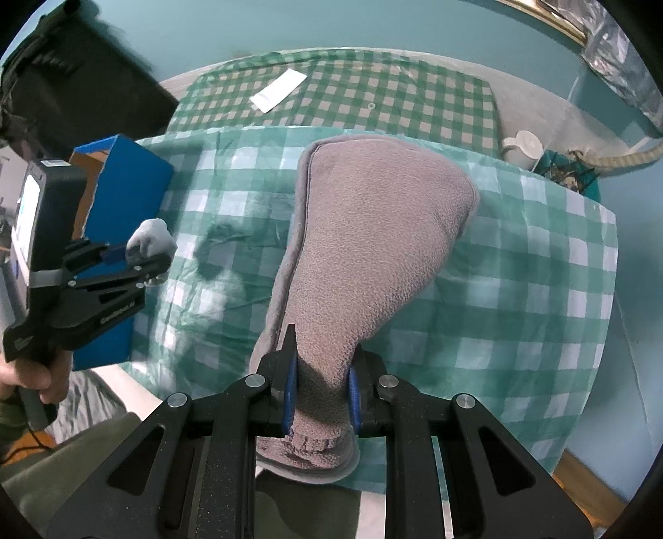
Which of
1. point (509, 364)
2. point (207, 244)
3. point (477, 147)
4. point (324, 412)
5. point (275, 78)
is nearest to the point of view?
point (324, 412)

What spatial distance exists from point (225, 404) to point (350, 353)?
55 millimetres

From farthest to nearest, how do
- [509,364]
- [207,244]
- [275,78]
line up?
[275,78]
[207,244]
[509,364]

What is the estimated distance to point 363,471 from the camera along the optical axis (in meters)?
0.207

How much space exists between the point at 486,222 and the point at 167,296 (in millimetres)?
378

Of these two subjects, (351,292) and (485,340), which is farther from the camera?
(485,340)

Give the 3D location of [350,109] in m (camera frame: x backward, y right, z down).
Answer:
(-0.625, 0.085, -0.453)

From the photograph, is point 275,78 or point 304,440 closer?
point 304,440

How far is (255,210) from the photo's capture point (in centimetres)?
26.9

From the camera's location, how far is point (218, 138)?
0.972 ft

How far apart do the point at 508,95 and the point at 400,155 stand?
2.854 ft

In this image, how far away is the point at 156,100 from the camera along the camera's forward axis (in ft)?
2.821

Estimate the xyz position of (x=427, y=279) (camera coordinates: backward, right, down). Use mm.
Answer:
(-110, 49, 5)

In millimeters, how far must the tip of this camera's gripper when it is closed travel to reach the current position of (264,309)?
137

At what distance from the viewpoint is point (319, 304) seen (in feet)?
0.364

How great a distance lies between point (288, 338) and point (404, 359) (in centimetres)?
15.4

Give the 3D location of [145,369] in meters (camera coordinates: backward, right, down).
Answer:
(-0.284, -0.253, 0.145)

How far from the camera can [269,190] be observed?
0.268m

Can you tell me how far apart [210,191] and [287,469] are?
0.299 metres

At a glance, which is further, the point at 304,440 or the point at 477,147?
the point at 477,147

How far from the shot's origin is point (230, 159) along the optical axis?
11.30 inches

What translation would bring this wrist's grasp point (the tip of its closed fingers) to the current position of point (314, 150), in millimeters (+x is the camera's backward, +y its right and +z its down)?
(-24, -5, -113)

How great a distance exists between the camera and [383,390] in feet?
0.239

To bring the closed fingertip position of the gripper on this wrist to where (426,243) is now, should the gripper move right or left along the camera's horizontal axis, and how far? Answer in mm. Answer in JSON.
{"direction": "right", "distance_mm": 47}

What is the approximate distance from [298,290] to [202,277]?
0.201 m

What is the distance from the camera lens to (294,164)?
266 mm

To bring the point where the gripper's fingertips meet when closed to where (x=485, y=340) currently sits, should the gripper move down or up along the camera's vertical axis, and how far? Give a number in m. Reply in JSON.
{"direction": "down", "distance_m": 0.032}
